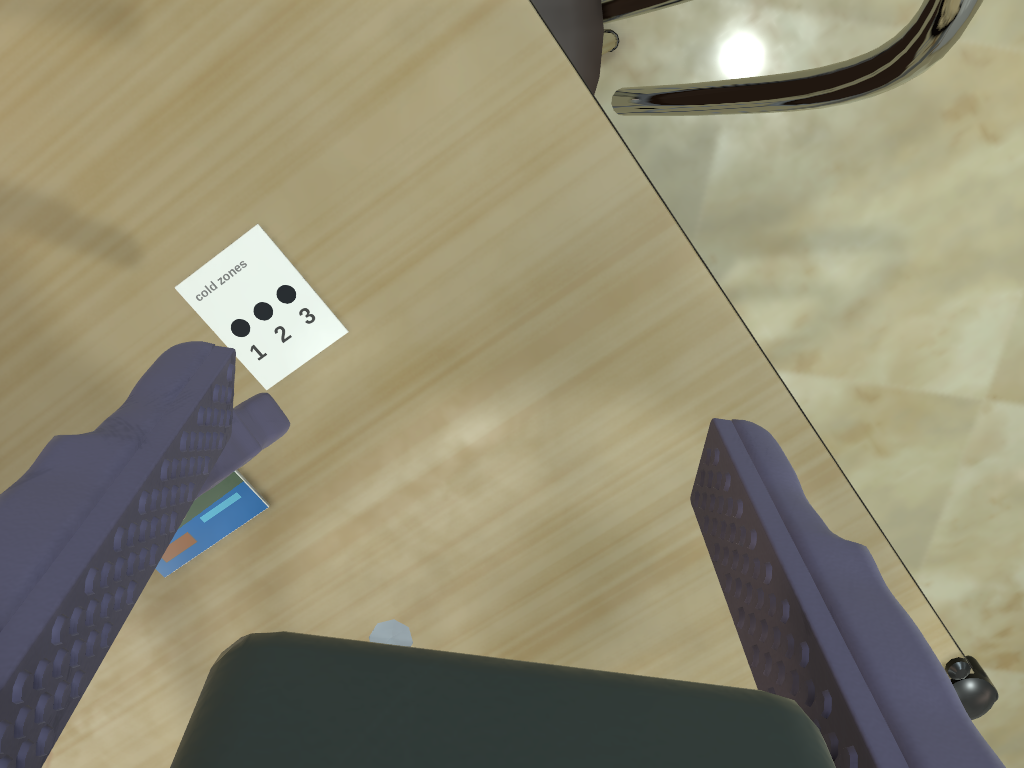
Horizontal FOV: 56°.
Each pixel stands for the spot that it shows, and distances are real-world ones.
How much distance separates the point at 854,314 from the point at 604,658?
85.9 centimetres

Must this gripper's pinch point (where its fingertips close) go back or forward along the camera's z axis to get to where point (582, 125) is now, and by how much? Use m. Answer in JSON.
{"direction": "forward", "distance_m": 0.326}

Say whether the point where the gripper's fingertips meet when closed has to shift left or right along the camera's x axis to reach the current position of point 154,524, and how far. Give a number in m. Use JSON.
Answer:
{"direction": "left", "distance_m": 0.039}

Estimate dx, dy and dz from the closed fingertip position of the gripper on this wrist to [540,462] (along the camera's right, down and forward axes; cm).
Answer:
(2.4, 3.9, 40.1)

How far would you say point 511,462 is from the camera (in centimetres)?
57.0

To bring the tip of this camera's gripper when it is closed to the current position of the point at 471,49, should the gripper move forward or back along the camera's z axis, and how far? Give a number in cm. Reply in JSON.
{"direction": "forward", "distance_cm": 31.1}

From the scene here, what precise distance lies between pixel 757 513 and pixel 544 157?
0.39m

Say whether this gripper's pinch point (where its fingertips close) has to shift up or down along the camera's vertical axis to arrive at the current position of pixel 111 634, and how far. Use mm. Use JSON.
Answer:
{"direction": "down", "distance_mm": 22}

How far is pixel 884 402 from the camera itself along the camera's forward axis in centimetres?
138.4

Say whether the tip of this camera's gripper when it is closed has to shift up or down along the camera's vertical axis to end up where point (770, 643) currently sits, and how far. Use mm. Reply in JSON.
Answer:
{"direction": "down", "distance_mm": 26}

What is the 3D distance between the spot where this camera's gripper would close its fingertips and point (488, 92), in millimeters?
354

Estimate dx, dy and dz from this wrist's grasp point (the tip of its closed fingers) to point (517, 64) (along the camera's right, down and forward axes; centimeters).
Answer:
(1.0, -16.6, 31.4)

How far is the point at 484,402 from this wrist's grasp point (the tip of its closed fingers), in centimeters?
38.6

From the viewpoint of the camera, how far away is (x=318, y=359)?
0.54 m

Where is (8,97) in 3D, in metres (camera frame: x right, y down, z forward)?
(-0.251, -0.143, 0.485)

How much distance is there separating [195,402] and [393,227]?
15.06 inches

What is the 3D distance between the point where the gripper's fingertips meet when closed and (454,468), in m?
0.41

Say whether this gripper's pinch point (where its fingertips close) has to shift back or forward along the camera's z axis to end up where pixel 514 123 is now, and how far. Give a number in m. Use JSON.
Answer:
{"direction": "forward", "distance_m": 0.325}

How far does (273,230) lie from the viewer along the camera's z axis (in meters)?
0.51

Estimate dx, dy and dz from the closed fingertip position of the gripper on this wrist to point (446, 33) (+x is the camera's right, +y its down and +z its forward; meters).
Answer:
(-0.025, -0.179, 0.308)
